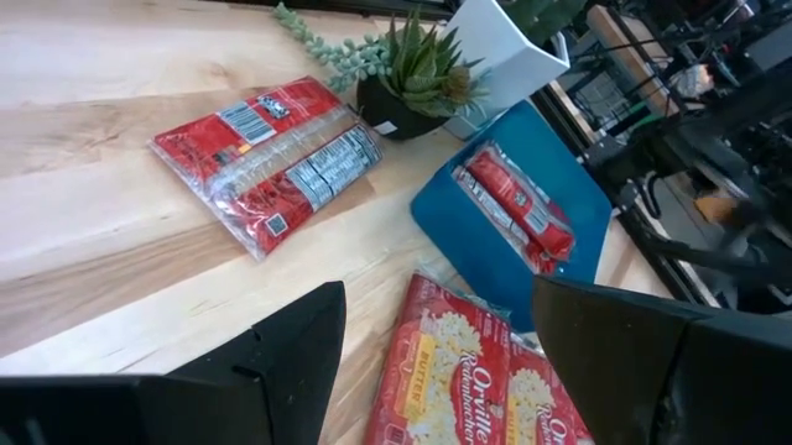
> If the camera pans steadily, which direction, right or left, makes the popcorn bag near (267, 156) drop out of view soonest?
Right
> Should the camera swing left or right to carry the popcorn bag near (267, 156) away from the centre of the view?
Right
